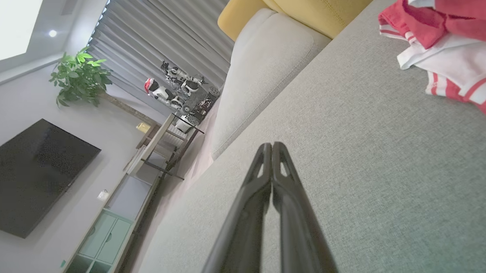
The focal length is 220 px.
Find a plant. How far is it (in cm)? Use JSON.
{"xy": [78, 77], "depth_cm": 282.3}
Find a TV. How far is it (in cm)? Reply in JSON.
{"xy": [31, 176], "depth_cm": 200.1}
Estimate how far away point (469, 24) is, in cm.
14.6
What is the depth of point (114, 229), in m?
2.05
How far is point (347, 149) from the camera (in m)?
0.22
